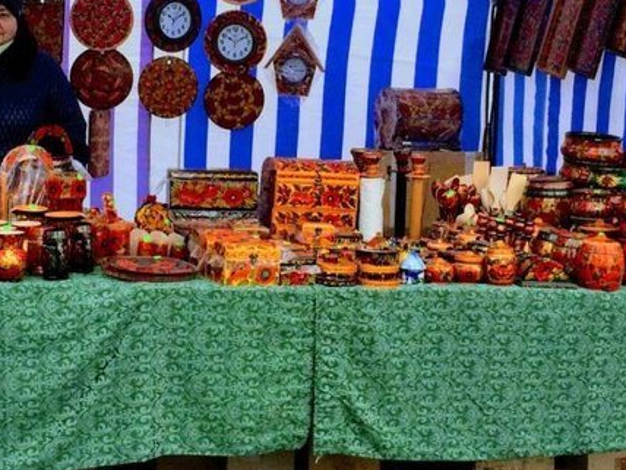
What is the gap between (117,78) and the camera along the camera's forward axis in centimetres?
523

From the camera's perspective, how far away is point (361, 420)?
3.40m

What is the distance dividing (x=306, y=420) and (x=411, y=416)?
0.35 metres

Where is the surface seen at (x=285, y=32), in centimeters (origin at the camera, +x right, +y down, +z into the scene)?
(-14, -106, 543)

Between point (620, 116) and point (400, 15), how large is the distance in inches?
49.7

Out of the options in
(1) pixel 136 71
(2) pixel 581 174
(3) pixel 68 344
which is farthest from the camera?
(1) pixel 136 71

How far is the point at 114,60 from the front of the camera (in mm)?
5212

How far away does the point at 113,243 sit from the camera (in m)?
3.56

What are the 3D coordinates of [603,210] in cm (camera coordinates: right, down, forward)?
(104, -9, 383)

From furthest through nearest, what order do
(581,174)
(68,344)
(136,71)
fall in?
(136,71) → (581,174) → (68,344)

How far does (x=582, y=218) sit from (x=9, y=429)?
212 cm

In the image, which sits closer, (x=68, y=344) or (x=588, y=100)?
(x=68, y=344)

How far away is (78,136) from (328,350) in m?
1.59

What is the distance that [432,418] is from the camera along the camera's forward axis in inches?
137

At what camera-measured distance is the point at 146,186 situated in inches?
214

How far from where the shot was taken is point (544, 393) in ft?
11.7

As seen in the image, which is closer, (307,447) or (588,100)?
(307,447)

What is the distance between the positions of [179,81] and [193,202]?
1.46 metres

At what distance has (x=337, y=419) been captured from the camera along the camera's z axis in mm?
3398

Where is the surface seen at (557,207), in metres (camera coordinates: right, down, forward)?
(0.91, -0.11, 3.94)

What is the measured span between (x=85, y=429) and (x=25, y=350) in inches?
12.6

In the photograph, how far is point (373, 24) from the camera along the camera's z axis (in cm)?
558

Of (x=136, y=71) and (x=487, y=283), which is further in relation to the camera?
(x=136, y=71)
